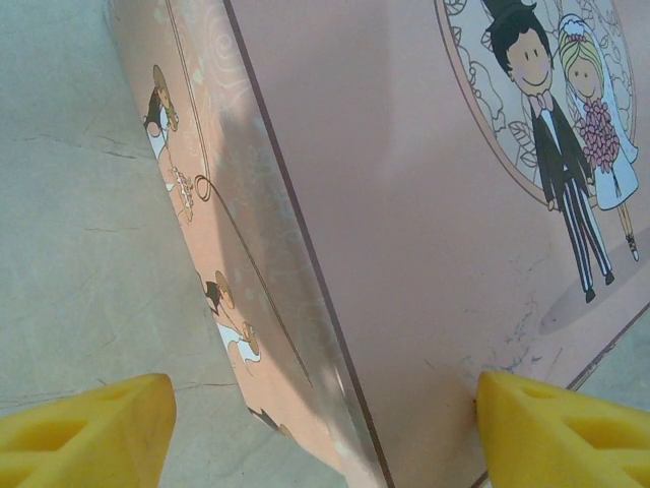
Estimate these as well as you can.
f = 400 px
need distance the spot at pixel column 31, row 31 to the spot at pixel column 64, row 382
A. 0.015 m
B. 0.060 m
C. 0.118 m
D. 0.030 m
C.
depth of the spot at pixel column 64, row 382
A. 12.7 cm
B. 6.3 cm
A.
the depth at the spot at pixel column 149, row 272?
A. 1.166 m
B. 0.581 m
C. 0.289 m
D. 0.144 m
D.
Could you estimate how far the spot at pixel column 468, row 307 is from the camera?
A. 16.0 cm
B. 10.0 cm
B.
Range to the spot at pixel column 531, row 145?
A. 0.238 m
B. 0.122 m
B.
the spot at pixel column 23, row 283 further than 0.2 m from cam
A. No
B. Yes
A.
